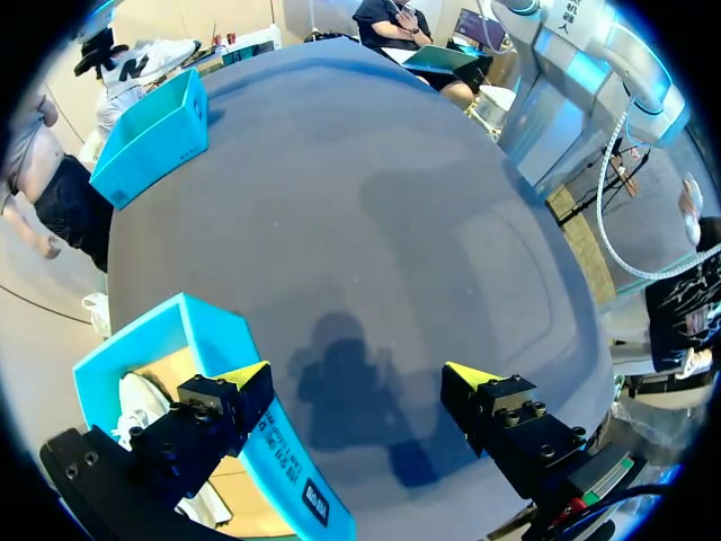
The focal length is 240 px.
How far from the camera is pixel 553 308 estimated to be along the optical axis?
1.102 feet

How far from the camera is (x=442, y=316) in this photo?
32.4 cm

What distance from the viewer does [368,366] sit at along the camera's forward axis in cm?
29.8

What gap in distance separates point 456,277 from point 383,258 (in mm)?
117

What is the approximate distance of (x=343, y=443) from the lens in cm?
26.2

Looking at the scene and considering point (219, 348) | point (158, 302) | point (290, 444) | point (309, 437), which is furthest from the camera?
point (158, 302)

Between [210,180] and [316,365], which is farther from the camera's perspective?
[210,180]

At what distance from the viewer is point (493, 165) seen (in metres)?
0.431

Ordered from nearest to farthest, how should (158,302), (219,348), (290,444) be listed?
(219,348) → (290,444) → (158,302)

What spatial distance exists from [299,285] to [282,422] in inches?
7.37

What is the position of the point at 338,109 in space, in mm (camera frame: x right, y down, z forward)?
(-48, -388, 460)

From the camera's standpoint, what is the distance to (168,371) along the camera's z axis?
10.46 inches

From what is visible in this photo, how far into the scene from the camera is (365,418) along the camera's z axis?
276mm

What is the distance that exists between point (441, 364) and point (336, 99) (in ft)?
2.012

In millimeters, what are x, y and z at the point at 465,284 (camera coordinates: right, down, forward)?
(164, 14, 341)

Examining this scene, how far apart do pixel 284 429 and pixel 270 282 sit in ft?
0.666

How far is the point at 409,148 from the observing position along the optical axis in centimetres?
42.5

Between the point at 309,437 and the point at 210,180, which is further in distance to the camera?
the point at 210,180

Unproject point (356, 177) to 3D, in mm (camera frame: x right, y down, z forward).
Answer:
(-4, -171, 392)

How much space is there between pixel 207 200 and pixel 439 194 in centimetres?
42.9

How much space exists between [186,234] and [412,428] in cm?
48.4

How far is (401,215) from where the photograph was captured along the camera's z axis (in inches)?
14.60
